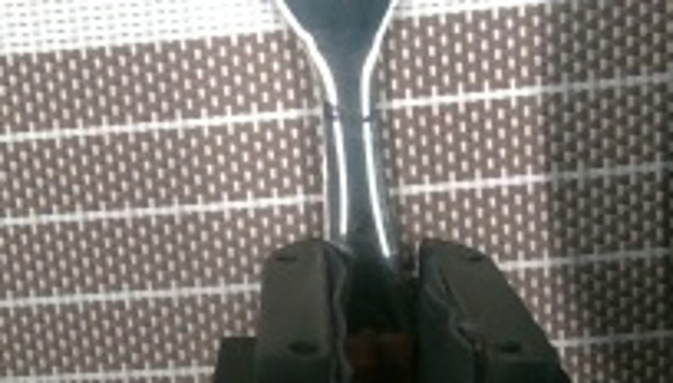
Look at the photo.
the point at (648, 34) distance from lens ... 0.107 meters
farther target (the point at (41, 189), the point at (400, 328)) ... The point at (41, 189)
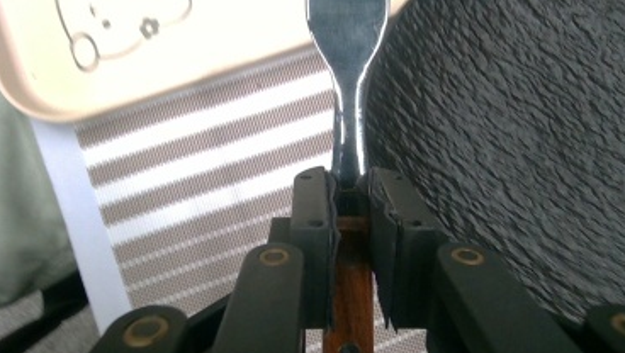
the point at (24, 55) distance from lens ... 0.203 meters
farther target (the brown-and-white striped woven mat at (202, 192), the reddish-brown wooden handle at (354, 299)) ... The brown-and-white striped woven mat
